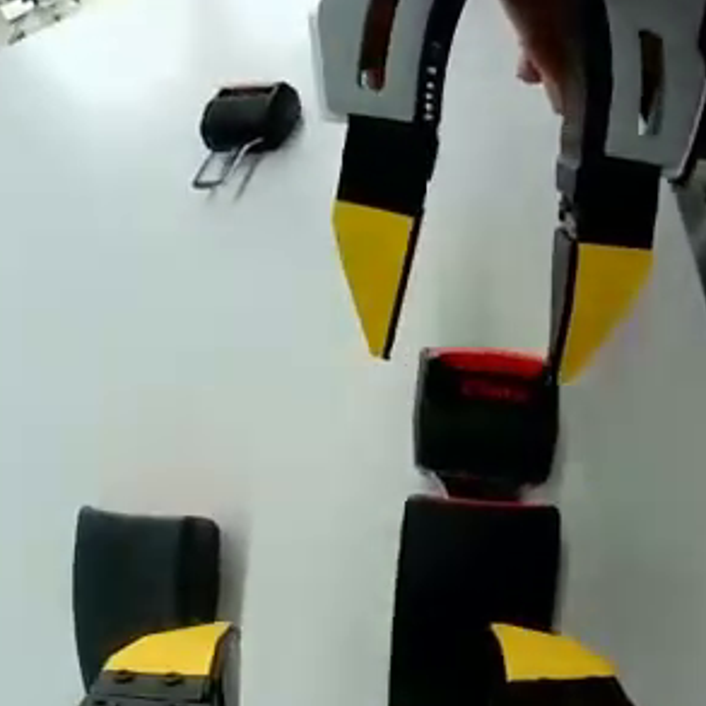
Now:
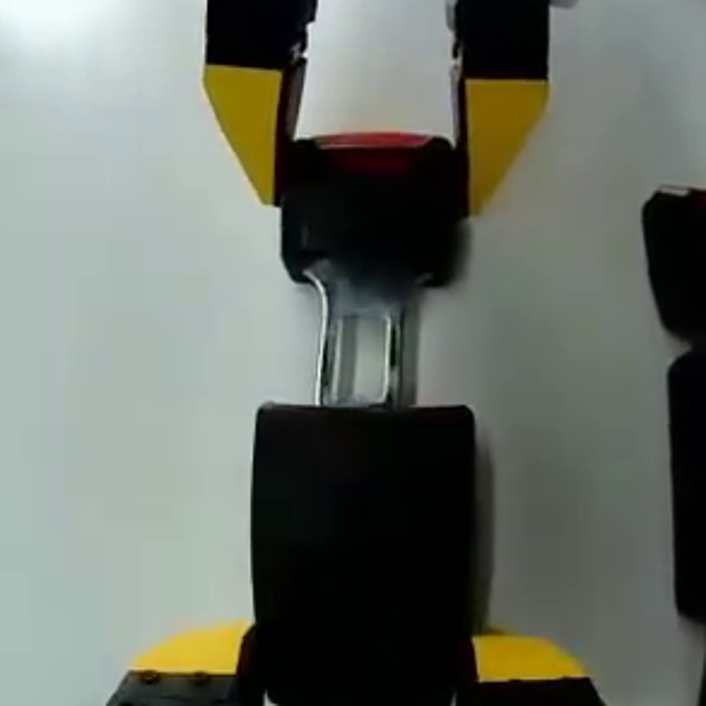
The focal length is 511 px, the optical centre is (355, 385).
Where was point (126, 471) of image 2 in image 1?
[31, 508]
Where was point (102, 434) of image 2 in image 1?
[21, 481]
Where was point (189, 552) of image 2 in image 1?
[58, 570]
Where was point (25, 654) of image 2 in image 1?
out of view
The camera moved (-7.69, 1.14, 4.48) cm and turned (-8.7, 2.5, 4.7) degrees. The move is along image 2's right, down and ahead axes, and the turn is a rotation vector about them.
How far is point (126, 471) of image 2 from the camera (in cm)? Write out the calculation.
In image 1: (31, 508)
Lens distortion: too large to triangulate
Depth by eye ~ 14.4 cm
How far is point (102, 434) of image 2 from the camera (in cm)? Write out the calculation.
In image 1: (21, 481)
Lens distortion: too large to triangulate
Depth by eye ~ 14.7 cm
